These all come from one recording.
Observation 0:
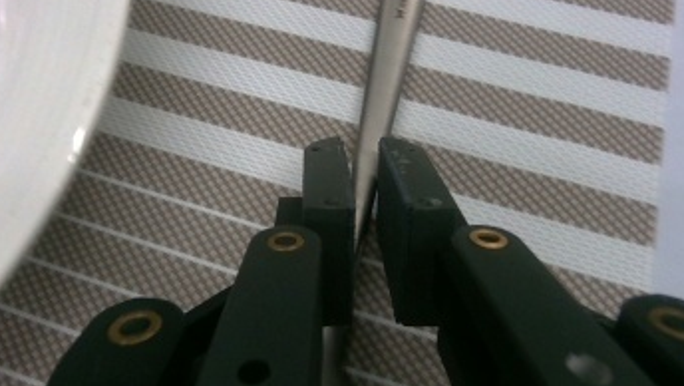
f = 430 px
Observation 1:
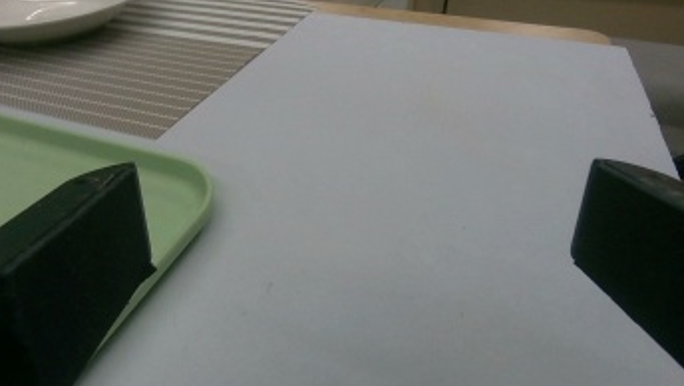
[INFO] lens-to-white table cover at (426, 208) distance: 0.220 m.
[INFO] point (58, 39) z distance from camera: 0.366 m.
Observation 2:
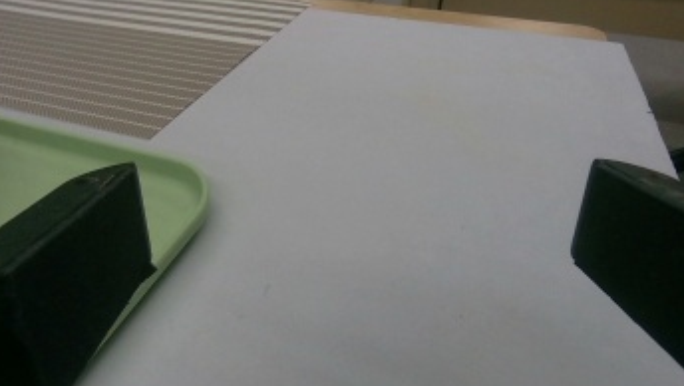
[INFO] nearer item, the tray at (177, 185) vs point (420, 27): The tray at (177, 185).
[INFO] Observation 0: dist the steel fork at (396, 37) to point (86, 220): 0.098 m.
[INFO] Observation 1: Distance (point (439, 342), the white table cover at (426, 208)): 0.075 m.
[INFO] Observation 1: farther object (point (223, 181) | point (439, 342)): Point (223, 181).
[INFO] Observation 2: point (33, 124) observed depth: 0.250 m.
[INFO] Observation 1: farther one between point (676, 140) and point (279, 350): Point (676, 140).
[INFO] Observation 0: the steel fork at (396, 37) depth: 0.124 m.
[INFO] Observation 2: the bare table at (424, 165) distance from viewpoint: 0.244 m.
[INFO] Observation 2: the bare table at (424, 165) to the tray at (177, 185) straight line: 0.133 m.
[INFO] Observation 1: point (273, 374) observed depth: 0.153 m.
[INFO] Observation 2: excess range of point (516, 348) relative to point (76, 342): 0.093 m.
